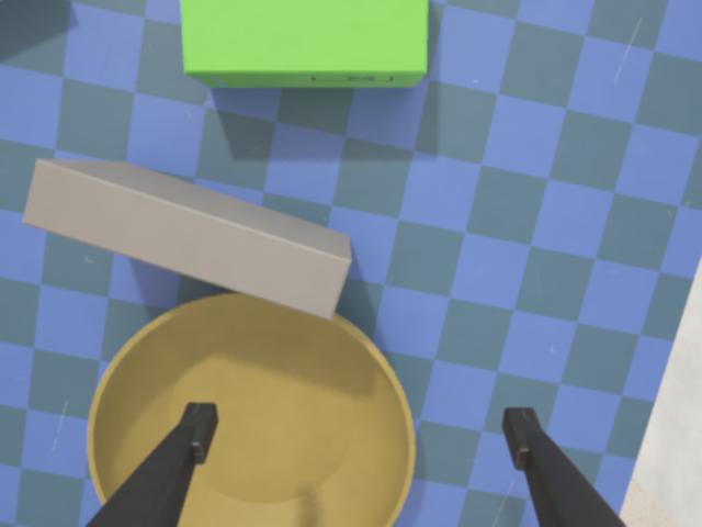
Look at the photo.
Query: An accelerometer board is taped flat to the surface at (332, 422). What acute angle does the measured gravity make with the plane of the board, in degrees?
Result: 90
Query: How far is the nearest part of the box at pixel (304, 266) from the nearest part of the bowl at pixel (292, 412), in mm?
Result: 6
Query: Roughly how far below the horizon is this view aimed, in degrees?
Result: 80
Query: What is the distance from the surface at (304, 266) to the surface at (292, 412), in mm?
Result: 102
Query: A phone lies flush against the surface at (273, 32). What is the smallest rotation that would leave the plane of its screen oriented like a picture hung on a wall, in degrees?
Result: 90
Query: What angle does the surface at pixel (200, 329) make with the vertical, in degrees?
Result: 55
